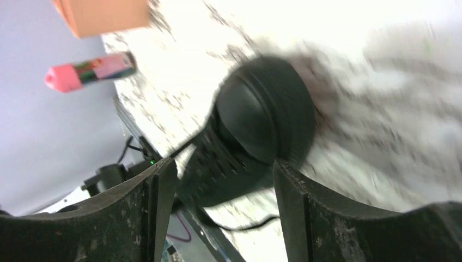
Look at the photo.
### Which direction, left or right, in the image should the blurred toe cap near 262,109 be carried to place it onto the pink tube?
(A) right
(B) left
(B) left

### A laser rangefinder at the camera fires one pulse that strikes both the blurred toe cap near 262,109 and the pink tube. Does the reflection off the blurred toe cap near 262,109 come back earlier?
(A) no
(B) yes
(B) yes

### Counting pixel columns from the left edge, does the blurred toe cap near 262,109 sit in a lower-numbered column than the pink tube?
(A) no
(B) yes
(A) no

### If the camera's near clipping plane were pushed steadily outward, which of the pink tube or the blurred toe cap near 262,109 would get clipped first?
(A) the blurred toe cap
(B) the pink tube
(A) the blurred toe cap

